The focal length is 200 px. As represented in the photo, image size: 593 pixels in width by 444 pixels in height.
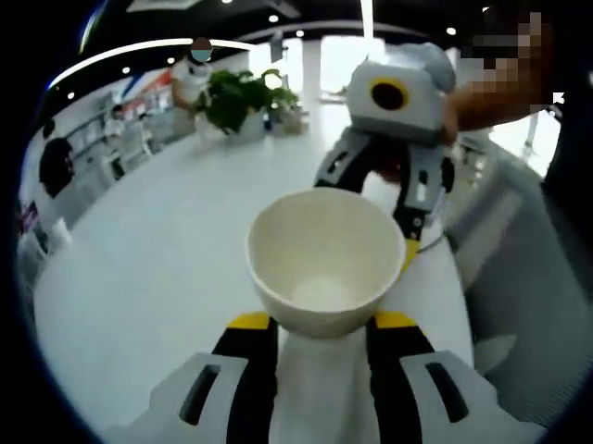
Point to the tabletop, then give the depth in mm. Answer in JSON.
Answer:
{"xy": [167, 277], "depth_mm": 212}

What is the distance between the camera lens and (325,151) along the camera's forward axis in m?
0.540

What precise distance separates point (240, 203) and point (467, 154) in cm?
321.1

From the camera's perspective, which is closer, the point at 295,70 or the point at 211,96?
the point at 211,96

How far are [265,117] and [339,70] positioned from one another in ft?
15.433

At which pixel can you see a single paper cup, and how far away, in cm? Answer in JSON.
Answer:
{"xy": [320, 261], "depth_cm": 12.4}

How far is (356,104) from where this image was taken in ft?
0.419

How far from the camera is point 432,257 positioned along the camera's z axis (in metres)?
0.242

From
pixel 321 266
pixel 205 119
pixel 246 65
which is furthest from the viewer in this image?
pixel 246 65

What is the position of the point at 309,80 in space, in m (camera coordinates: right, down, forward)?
(-0.208, -3.793, 4.060)

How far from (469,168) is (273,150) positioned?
303.1 centimetres

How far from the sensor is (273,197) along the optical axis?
35.5cm

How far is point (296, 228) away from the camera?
116 millimetres

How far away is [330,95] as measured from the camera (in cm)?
317.2

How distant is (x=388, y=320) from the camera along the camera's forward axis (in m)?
0.092

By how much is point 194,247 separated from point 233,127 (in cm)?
48.9

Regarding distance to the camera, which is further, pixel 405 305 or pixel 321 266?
pixel 405 305

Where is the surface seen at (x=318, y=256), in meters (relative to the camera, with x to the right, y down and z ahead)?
(0.001, 0.019, 0.124)

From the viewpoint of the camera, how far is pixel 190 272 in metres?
0.224
